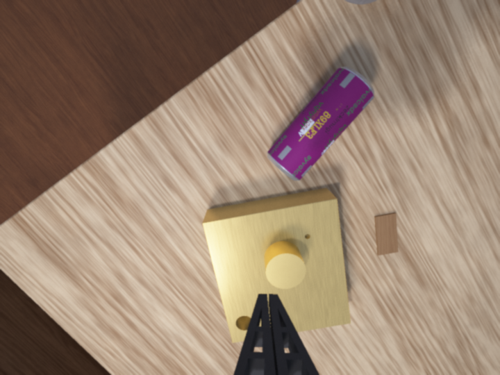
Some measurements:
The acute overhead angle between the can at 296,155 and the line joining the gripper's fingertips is 52 degrees.
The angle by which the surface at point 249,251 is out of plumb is 90 degrees.
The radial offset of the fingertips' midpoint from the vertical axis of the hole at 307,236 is 9 cm.
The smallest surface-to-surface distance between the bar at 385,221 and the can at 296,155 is 13 cm.
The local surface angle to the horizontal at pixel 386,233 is 0 degrees.
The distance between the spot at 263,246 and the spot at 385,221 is 18 cm.
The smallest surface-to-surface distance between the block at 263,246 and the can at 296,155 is 3 cm.
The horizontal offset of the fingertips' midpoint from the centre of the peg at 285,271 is 10 cm.
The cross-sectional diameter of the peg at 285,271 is 5 cm.
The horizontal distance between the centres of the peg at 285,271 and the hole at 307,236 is 4 cm.
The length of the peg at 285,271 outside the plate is 3 cm.
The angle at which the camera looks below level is 74 degrees.
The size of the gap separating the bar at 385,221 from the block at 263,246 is 6 cm.
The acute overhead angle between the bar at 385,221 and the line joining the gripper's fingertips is 78 degrees.
